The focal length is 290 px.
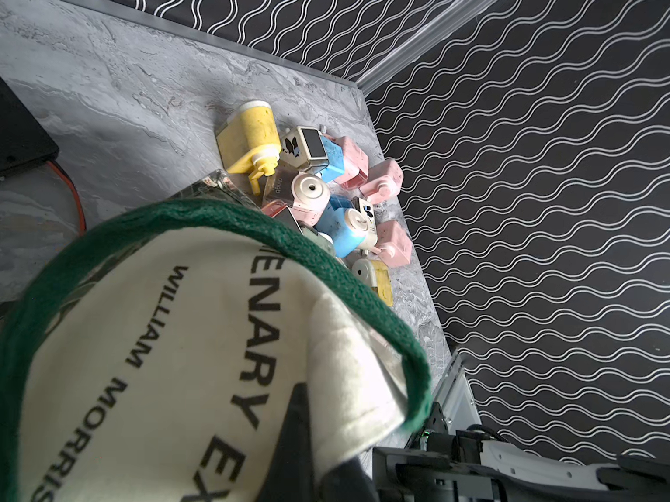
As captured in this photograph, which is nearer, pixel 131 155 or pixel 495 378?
pixel 131 155

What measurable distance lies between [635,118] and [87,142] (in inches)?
33.61

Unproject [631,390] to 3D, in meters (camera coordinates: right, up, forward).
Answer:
(0.605, -0.267, 0.638)

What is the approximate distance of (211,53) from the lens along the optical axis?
42.9 centimetres

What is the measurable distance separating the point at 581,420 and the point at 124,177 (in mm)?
973

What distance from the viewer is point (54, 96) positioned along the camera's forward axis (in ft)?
0.869

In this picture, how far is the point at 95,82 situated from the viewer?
295 millimetres

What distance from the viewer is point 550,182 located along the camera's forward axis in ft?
2.125

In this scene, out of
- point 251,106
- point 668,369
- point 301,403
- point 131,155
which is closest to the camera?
point 301,403

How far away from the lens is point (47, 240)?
240 mm

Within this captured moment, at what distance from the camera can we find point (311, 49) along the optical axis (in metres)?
0.601

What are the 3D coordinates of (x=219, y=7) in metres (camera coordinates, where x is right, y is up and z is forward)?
(-0.176, 0.346, 0.426)

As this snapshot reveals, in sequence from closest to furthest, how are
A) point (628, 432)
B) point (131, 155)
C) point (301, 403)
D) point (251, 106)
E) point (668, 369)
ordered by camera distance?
point (301, 403)
point (131, 155)
point (251, 106)
point (668, 369)
point (628, 432)

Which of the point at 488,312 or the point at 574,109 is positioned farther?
the point at 488,312

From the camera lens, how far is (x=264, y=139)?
359 millimetres

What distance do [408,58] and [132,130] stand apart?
699mm

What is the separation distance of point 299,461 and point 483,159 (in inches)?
30.92

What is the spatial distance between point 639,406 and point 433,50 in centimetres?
85.7

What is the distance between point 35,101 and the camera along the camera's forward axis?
0.253 m

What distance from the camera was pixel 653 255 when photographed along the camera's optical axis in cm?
57.9

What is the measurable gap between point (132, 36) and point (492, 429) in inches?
42.51

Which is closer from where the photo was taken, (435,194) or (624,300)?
(624,300)

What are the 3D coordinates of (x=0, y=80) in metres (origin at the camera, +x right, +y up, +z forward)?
(-0.270, 0.129, 0.219)
